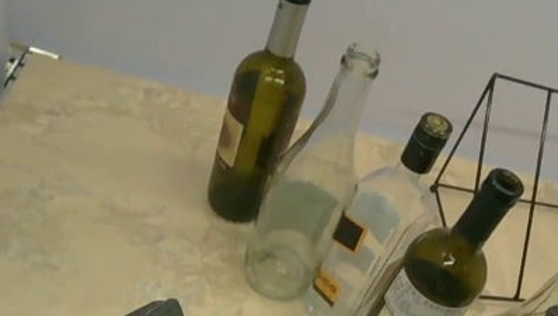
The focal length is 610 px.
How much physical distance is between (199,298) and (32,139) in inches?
10.94

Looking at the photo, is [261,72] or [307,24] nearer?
[261,72]

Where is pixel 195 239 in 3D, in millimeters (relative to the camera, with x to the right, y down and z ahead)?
(-90, 92, 701)

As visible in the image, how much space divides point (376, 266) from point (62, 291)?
304 millimetres

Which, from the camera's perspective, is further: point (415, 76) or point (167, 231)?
point (415, 76)

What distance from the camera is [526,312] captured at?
0.435 meters

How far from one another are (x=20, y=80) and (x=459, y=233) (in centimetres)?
59.6

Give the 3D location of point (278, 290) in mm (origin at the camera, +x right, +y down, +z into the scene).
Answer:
(1, 142, 653)

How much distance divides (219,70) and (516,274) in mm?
500

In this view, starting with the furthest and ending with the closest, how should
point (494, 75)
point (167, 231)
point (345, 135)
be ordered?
1. point (494, 75)
2. point (167, 231)
3. point (345, 135)

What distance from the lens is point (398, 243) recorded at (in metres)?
0.542

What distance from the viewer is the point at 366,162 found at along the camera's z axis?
0.874 metres

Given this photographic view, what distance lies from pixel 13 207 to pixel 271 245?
10.64 inches

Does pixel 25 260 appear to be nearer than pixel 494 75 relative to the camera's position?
Yes

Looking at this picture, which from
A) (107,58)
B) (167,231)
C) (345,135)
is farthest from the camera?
(107,58)

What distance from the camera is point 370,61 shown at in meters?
0.495

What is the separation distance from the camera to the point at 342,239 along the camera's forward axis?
0.574m

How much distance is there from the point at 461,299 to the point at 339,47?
0.461 m

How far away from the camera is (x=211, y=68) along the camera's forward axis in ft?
2.902

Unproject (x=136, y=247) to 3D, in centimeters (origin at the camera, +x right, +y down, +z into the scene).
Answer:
(-14.8, 9.7, 67.5)

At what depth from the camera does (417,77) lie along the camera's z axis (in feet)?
2.852

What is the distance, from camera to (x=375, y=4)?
0.804 m

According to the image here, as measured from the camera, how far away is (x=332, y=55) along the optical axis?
857mm
